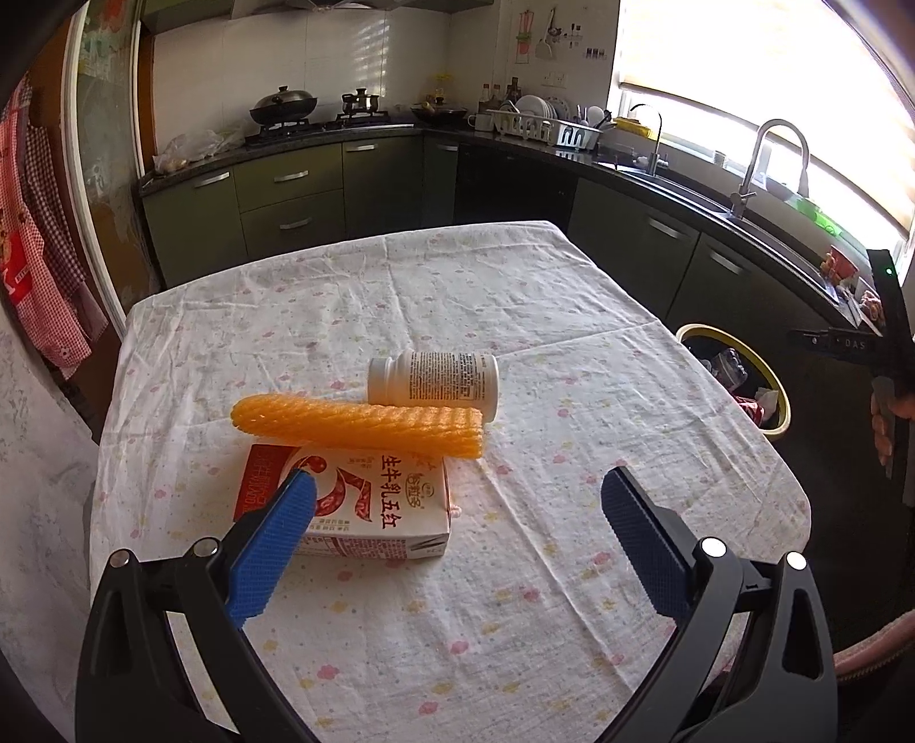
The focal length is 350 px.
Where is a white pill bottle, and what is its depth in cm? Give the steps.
Position in the image: (435, 380)
Opposite edges: (369, 368), (498, 390)
Apparent size = √((498 − 369)² + (390 − 368)²) = 131 px
Physical size ≈ 8.3 cm
Depth = focal length × physical size / apparent size = 350 × 8.3 / 131 = 22.2 cm
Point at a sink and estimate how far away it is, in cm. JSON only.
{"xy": [706, 202], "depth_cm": 83.5}
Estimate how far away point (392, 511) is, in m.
0.161
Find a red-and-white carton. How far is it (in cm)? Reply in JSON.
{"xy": [366, 509], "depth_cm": 16.0}
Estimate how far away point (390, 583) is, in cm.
16.4
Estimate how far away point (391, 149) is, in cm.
130.4
